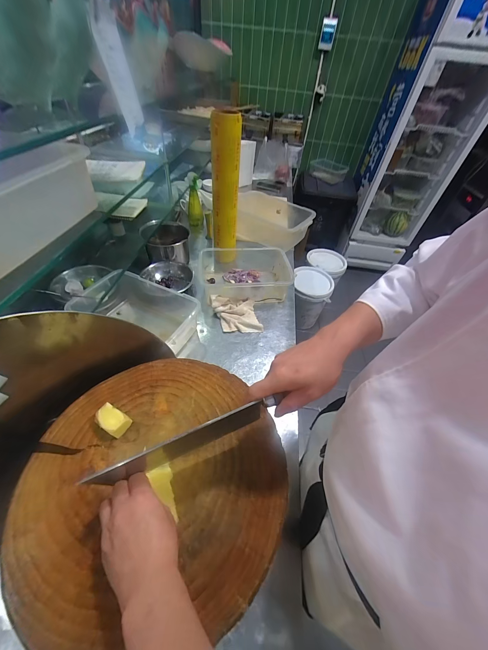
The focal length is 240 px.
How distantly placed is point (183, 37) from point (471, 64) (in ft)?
5.002

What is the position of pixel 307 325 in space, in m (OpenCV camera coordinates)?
(0.462, 0.003, 1.743)

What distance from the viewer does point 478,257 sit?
9.27 inches

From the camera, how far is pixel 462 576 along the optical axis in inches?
5.21

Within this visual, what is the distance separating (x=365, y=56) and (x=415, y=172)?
0.873 metres

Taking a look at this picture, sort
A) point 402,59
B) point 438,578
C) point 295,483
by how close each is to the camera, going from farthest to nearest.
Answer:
point 402,59
point 295,483
point 438,578

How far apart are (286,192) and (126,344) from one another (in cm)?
155.8

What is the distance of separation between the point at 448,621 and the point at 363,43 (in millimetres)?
2665

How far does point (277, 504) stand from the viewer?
370mm

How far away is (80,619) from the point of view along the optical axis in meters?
0.284

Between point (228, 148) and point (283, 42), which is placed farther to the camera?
point (283, 42)

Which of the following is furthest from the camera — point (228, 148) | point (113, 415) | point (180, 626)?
point (228, 148)

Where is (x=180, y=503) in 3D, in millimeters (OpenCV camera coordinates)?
(-98, 274, 367)

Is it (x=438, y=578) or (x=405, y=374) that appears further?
(x=405, y=374)

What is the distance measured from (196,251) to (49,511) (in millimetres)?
888

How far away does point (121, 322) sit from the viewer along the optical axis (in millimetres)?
455

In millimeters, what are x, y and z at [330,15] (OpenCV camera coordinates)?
(549, -1968, 1519)

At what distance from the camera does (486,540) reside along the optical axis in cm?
13.1

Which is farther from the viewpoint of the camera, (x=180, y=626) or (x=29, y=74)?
(x=29, y=74)

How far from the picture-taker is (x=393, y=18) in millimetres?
1531

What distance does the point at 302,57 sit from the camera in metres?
1.811

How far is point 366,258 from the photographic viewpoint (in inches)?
81.64

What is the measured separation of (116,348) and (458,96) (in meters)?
2.269
